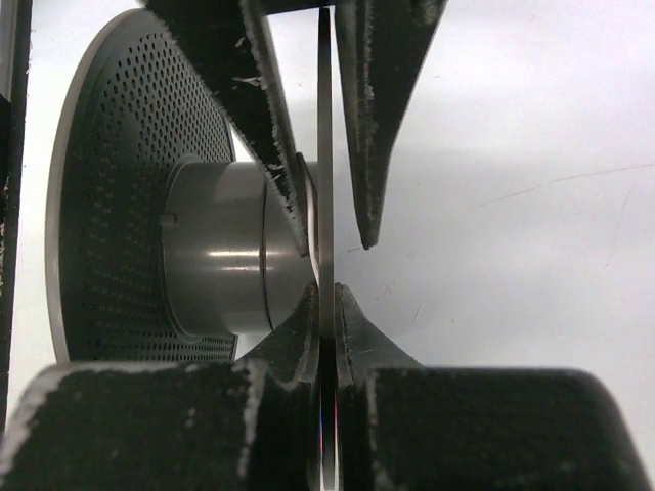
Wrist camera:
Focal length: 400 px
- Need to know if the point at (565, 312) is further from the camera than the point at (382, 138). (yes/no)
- yes
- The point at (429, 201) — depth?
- About 12.9 inches from the camera.
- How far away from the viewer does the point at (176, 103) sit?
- Approximately 6.5 inches.
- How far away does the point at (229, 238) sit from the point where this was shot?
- 6.2 inches or so.
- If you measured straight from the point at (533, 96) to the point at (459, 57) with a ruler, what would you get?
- Around 3.1 inches, point to point.
